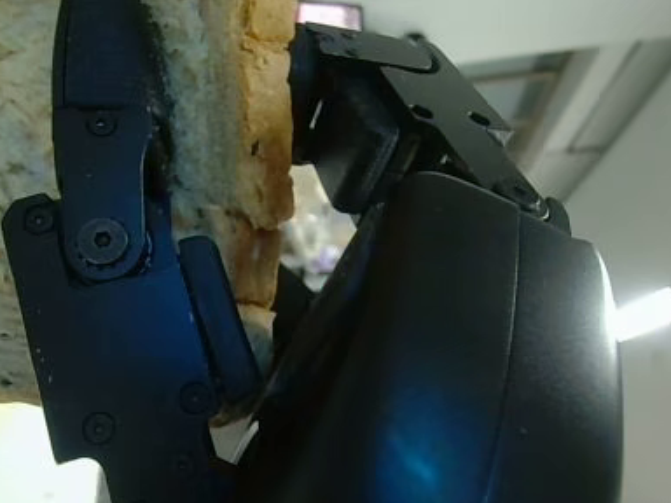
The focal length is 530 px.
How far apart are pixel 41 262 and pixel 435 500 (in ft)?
0.194

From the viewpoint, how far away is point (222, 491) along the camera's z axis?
68 mm

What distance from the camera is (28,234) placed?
7.0 cm

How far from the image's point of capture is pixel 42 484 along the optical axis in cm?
45.0

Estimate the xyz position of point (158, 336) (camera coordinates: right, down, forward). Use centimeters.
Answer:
(-2.5, 1.2, 7.1)

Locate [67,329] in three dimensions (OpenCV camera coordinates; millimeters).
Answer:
(-37, 11, 68)

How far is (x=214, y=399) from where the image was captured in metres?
0.071

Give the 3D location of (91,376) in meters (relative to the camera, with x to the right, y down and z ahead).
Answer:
(-0.034, 0.017, 0.068)

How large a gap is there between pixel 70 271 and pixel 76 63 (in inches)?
1.25

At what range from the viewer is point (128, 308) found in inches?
2.78

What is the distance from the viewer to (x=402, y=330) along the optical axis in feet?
0.205

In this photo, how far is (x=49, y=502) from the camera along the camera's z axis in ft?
1.498

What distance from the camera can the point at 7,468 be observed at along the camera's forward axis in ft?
1.321

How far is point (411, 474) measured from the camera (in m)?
0.055
